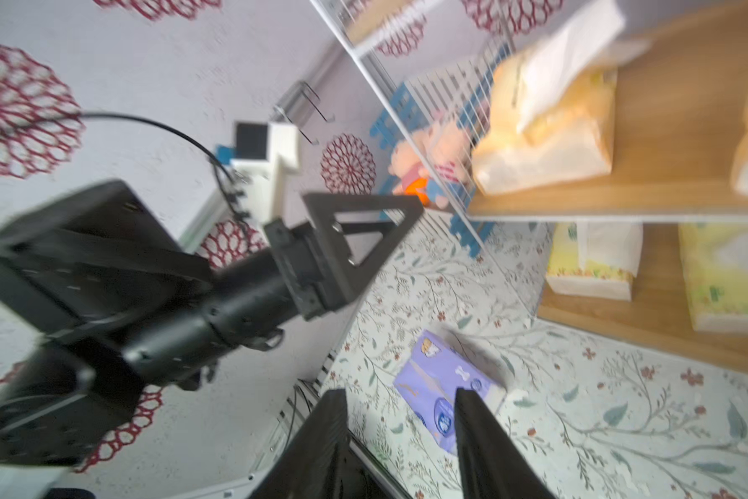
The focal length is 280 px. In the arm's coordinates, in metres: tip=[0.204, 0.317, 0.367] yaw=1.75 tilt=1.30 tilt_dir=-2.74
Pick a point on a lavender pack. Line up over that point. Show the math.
Lavender pack: pixel (440, 375)
Where the gripper would land: (607, 495)
Error right in the picture: about -0.147 m
Error up in the picture: about 0.125 m
Picture right, in the arm's axes = (cos(yaw), sin(yaw)) = (cos(1.75), sin(1.75)) = (-0.178, 0.984)
Picture up, in the arm's axes = (-sin(yaw), cos(yaw)) = (-0.984, -0.178)
Move = error right * picture right + error up * picture up = -0.147 * (-0.178, 0.984) + 0.125 * (-0.984, -0.178) = (-0.097, -0.167) m
Target = tip + move = (0.204, 0.317) + (-0.097, -0.167) = (0.107, 0.150) m
Length of the move = sqrt((-0.097)^2 + (-0.167)^2) = 0.193 m
Lined up before the move (within 0.02 m)? 0.193 >= 0.02, so no
